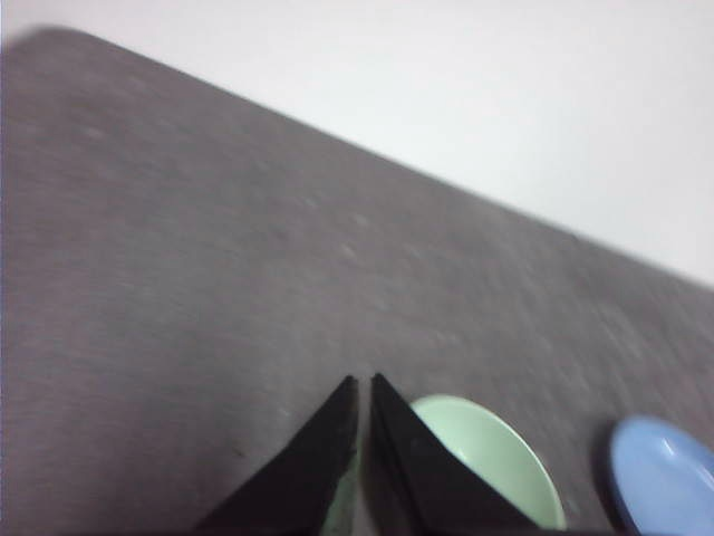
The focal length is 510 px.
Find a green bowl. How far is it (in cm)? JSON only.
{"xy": [486, 446], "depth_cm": 40.0}
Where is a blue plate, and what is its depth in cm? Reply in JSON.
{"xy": [663, 468], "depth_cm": 52.5}
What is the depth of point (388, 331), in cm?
49.7
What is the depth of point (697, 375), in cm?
71.2
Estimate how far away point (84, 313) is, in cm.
36.7
